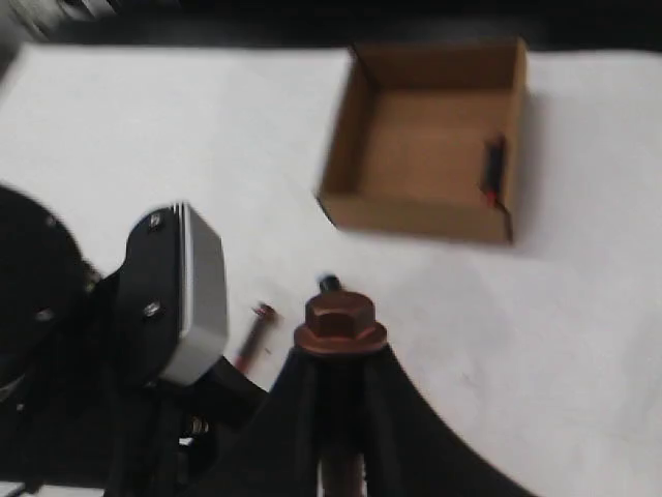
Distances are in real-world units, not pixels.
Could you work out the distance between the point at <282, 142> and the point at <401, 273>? 17.5 cm
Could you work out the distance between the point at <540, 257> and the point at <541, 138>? 10.0 cm
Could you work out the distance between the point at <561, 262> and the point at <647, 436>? 11.3 cm
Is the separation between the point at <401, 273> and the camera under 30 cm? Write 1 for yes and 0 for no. 0
